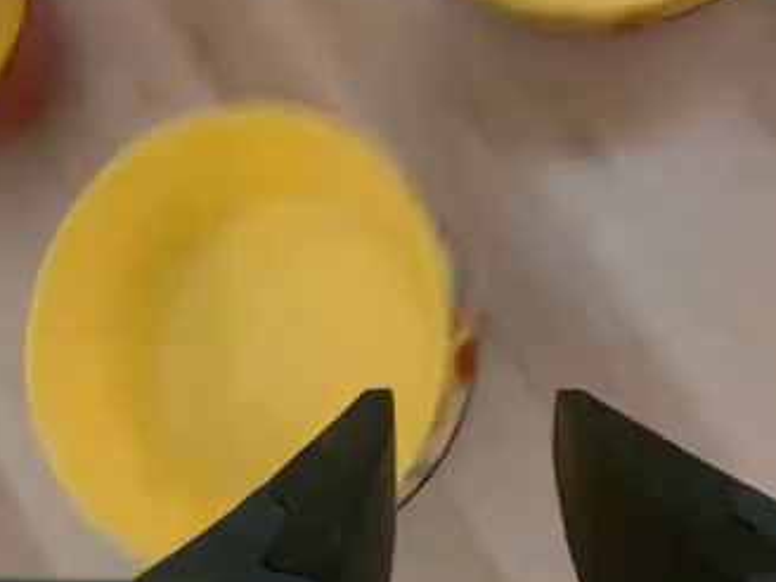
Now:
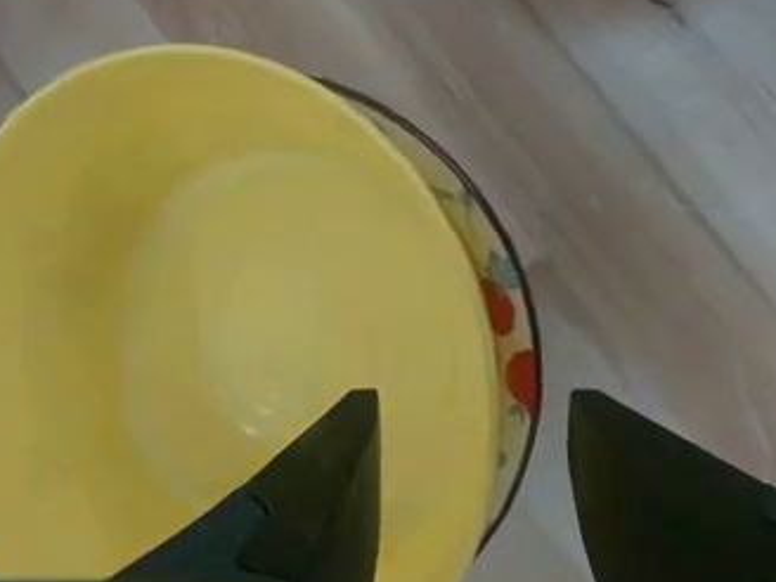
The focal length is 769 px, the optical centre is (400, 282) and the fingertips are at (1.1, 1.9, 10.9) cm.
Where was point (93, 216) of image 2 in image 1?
[159, 242]
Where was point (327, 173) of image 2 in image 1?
[347, 218]
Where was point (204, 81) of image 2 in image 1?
[286, 138]
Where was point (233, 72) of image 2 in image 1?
[304, 129]
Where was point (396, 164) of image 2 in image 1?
[413, 217]
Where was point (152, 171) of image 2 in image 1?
[216, 209]
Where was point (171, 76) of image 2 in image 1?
[260, 130]
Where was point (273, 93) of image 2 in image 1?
[335, 154]
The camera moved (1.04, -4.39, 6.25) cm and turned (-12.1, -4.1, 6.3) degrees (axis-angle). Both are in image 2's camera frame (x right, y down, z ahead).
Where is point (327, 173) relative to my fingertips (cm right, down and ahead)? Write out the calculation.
Same point in image 1: (347, 218)
Lens distortion: small
With the camera's turn undone = (347, 218) rotated by (12.1, 4.1, -6.3) degrees = (385, 53)
Shift in y = 53 - 173 = -120 px
Pixels from centre = 53 - 282 = -229 px
Depth = (focal length * move down - pixels from centre * move ahead) / shift = (769 * (-4.39) - (-229) * 6.25) / (-120) = (-3375.91 - (-1431.25)) / (-120) = -1944.66 / (-120) = 16.2 cm
Right of the camera = (x - centre x) * depth / focal length = (327 - 400) * 16.2 / 769 = -1.5 cm
Down from the camera = (y - centre y) * depth / focal length = (173 - 282) * 16.2 / 769 = -2.3 cm
From the fingertips = (right, down, depth) - fingertips = (-1.5, -2.3, 16.2) - (1.1, 1.9, 10.9) = (-2.6, -4.2, 5.3) cm
Between the fingers? no
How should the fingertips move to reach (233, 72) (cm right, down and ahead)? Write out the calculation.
Same point in image 1: (304, 129)
Lens distortion: small
With the camera's turn undone = (304, 129) rotated by (12.1, 4.1, -6.3) degrees = (329, -38)
Shift in y = -38 - 72 = -110 px
Pixels from centre = -38 - 282 = -320 px
Depth = (focal length * move down - pixels from centre * move ahead) / shift = (769 * (-4.39) - (-320) * 6.25) / (-110) = (-3375.91 - (-2000)) / (-110) = -1375.91 / (-110) = 12.5 cm
Right of the camera = (x - centre x) * depth / focal length = (233 - 400) * 12.5 / 769 = -2.7 cm
Down from the camera = (y - centre y) * depth / focal length = (72 - 282) * 12.5 / 769 = -3.4 cm
From the fingertips = (right, down, depth) - fingertips = (-2.7, -3.4, 12.5) - (1.1, 1.9, 10.9) = (-3.8, -5.3, 1.6) cm
Between the fingers? no
